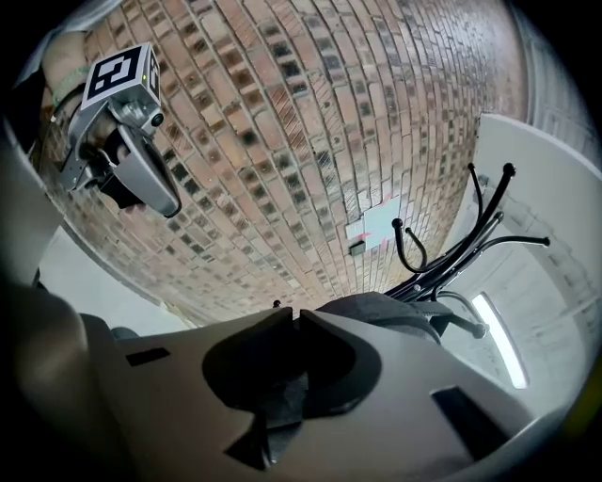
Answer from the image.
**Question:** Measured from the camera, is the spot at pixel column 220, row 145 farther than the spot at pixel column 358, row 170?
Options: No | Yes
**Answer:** No

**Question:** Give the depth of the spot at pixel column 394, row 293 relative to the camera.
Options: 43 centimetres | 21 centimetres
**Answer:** 21 centimetres

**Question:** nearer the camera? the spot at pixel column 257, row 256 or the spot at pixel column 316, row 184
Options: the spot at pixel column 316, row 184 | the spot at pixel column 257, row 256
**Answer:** the spot at pixel column 316, row 184

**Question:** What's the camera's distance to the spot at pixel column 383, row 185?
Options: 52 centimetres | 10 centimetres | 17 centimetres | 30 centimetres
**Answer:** 52 centimetres

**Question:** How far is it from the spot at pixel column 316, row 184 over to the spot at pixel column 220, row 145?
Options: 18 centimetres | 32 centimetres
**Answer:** 32 centimetres

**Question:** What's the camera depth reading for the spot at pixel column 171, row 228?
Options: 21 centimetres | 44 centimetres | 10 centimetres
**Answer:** 44 centimetres

